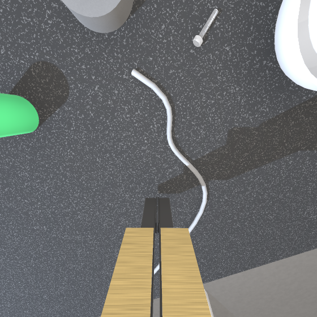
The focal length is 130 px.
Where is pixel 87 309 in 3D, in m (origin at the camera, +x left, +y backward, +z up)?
(0.140, -0.250, -0.296)

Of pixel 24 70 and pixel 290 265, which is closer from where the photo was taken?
pixel 24 70

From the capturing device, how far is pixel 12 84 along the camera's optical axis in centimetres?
11.9

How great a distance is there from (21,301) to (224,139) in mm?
444

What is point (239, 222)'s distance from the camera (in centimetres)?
18.0

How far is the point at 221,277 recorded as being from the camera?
0.221 meters

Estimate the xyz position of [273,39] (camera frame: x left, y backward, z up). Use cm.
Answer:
(-10.0, -11.0, 10.2)

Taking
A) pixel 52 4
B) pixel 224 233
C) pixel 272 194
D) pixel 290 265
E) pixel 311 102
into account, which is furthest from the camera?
pixel 290 265

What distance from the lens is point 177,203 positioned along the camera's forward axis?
0.168m

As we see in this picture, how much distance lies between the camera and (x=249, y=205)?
0.170 meters

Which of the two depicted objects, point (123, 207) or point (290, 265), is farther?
point (290, 265)

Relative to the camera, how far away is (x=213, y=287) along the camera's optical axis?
1.748m

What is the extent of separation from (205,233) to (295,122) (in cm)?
17.3

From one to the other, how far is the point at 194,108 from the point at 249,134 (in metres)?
0.068

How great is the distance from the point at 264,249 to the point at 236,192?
123 millimetres

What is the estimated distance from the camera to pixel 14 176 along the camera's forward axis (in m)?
0.151

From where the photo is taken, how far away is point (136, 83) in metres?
0.120

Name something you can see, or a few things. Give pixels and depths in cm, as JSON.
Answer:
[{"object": "bolt", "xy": [205, 29], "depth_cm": 10.3}]
